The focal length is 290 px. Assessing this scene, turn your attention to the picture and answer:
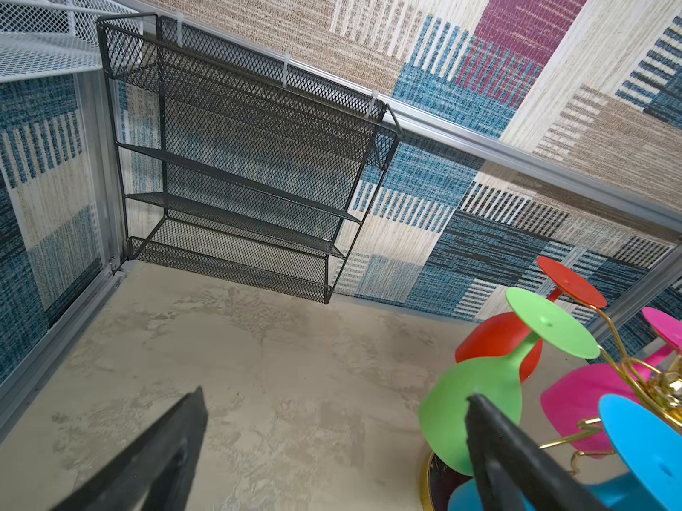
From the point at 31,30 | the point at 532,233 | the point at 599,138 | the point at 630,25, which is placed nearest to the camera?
the point at 31,30

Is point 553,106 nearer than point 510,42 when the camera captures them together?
No

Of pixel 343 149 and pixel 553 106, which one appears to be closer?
pixel 343 149

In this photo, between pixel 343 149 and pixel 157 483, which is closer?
pixel 157 483

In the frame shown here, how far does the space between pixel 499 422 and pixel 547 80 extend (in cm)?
56.4

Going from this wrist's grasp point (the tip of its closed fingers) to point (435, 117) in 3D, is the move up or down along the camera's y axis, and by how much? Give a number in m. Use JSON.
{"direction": "up", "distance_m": 0.248}

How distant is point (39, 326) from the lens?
0.428 metres

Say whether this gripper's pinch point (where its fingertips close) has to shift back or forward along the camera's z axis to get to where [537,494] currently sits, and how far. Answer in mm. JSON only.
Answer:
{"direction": "back", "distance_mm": 25}

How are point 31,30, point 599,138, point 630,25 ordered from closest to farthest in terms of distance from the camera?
point 31,30, point 630,25, point 599,138

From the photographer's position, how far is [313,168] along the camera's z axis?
20.38 inches

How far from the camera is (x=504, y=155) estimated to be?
48.4 cm

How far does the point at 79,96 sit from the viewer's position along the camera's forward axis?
15.82 inches

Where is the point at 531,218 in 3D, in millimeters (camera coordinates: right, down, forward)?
(408, -75, 622)

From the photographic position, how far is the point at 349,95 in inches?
16.34

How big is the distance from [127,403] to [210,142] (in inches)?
15.01

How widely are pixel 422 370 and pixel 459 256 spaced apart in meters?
0.256

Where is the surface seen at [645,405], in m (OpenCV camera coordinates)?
(0.255, 0.117, 0.250)

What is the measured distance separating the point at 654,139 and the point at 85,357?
3.255 ft

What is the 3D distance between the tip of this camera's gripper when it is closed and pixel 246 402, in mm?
383

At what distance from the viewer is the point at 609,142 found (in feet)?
1.737

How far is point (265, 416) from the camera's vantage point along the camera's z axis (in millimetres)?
414

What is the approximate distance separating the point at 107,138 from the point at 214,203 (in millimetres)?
176

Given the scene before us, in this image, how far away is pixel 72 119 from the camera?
399 millimetres

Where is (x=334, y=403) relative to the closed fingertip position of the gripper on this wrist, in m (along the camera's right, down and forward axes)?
(-0.009, 0.172, 0.366)

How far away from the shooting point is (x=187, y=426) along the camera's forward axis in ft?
0.263

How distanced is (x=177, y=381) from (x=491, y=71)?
0.644m

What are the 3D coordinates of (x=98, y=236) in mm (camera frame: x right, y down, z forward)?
(-451, -33, 522)
